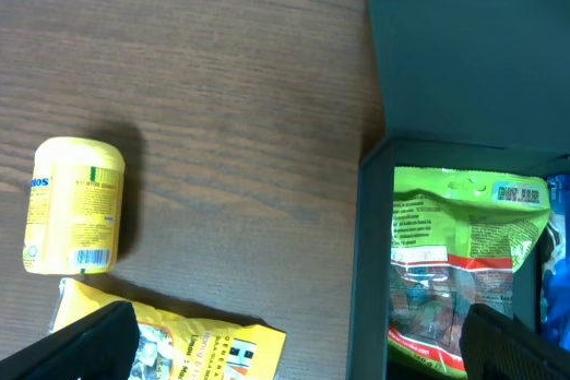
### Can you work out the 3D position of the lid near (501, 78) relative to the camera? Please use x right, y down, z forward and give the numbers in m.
(0.153, -0.089, 0.264)

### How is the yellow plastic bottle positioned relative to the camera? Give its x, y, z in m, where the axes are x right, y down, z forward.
(-0.148, 0.024, 0.231)

